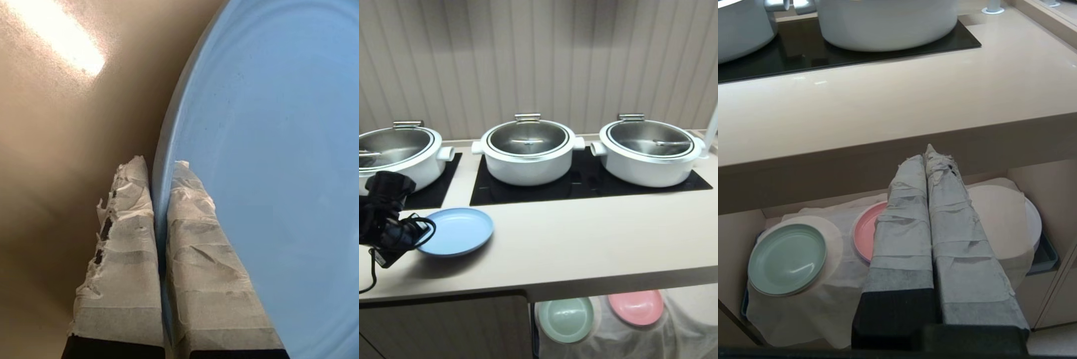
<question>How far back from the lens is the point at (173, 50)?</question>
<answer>15.2 centimeters</answer>
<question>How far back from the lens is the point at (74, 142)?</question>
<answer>14.0 centimeters</answer>
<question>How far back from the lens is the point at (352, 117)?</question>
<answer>19.9 centimeters</answer>
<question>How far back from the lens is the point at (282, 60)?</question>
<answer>16.9 centimeters</answer>
